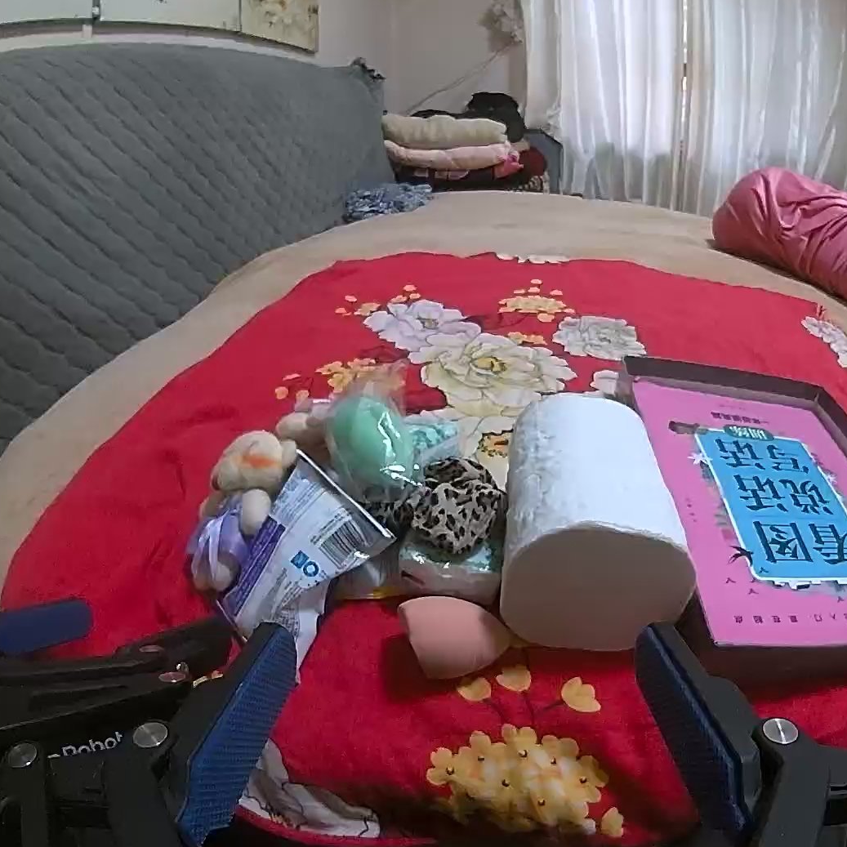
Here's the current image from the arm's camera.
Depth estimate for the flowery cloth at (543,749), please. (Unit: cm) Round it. 21 cm.
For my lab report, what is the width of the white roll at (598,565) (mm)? 80 mm.
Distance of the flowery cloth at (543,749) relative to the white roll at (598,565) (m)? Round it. 0.09 m.
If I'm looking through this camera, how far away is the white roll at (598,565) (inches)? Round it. 8 in.
